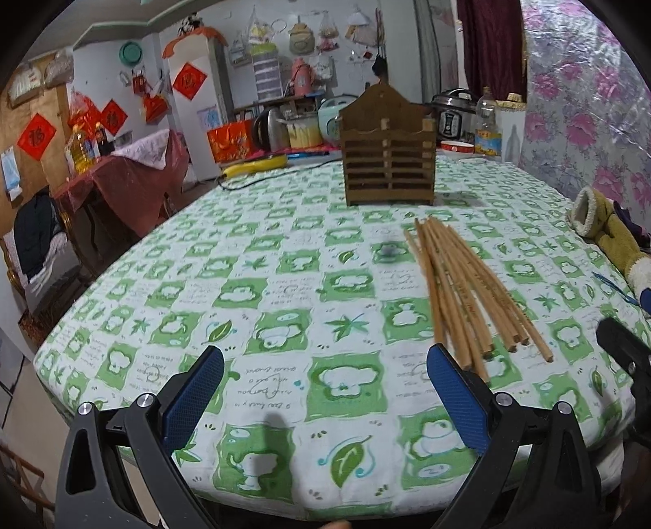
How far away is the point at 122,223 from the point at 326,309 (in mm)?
1650

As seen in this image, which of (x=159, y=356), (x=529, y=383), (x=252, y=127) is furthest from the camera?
(x=252, y=127)

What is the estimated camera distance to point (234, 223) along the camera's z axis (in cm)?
36.5

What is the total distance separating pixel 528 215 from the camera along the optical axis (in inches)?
12.31

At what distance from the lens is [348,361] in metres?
0.150

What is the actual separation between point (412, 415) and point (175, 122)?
3.277 meters

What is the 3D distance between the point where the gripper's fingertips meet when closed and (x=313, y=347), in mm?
34

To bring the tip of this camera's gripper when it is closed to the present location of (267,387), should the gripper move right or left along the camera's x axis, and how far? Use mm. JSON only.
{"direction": "left", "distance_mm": 35}

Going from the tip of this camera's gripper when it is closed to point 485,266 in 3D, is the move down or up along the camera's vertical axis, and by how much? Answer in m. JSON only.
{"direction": "up", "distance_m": 0.046}

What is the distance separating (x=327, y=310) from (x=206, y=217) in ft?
1.112

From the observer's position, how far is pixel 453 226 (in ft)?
0.966

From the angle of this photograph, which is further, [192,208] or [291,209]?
[192,208]

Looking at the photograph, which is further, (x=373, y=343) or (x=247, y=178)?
(x=247, y=178)

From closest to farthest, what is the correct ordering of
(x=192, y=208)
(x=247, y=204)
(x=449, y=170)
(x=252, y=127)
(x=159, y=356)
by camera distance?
(x=159, y=356), (x=247, y=204), (x=192, y=208), (x=449, y=170), (x=252, y=127)

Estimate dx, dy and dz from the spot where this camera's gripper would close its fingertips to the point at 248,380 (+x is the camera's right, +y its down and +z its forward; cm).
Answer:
(-4.8, 2.9, 1.1)

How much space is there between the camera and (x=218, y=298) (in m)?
0.213

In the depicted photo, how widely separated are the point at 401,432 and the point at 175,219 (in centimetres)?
52.5

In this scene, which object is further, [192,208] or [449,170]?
[449,170]

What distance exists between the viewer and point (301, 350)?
160mm

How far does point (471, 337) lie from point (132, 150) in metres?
1.833

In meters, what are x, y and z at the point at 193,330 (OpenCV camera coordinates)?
(-0.108, 0.043, 0.179)

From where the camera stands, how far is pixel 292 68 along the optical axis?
5.262 feet

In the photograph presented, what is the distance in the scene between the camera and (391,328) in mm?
170

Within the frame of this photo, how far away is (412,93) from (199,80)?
6.721 feet

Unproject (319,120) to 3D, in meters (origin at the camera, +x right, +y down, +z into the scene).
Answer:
(-0.031, -0.667, 0.915)

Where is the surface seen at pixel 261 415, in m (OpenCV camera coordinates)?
(-0.036, 0.077, 0.121)

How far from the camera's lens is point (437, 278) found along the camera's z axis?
0.209 meters
